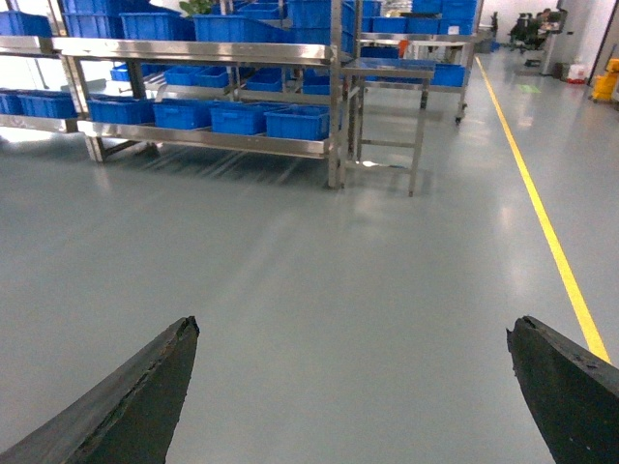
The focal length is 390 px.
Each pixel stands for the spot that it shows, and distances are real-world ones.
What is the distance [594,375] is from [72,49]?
3348 mm

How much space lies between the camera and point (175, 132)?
265.0 cm

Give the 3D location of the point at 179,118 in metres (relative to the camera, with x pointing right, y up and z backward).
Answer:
(-0.941, 0.838, -2.675)

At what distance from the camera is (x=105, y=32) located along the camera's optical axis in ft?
8.39

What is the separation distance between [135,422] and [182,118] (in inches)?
113.28

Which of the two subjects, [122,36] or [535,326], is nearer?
[535,326]

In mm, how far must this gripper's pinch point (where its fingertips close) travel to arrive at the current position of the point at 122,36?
3152

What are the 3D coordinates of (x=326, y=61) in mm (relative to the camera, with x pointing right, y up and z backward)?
(60, 1026, -2226)

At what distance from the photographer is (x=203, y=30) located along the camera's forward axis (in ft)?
7.84

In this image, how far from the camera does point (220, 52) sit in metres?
2.32

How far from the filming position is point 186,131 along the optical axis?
2.63m

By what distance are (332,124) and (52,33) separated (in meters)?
2.11

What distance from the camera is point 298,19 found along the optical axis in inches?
100.45

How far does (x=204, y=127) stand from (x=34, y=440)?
294.1 centimetres

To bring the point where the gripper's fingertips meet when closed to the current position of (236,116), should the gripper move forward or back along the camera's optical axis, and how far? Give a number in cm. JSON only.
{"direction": "forward", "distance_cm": 244.5}

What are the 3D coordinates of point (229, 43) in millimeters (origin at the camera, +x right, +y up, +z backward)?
(-506, 1152, -2274)

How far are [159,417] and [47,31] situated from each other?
3617 millimetres

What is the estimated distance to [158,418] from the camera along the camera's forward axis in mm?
81

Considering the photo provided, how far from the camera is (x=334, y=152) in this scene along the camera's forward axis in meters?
2.55

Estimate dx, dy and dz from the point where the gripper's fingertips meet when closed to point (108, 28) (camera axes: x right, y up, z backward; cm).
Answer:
(-136.7, 141.2, -243.8)

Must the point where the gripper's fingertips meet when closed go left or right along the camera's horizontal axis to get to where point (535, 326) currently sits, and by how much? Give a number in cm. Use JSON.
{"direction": "right", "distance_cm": 4.5}

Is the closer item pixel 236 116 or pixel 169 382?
pixel 169 382

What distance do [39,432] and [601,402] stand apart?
98mm

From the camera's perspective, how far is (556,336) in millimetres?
97

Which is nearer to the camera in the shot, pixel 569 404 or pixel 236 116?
pixel 569 404
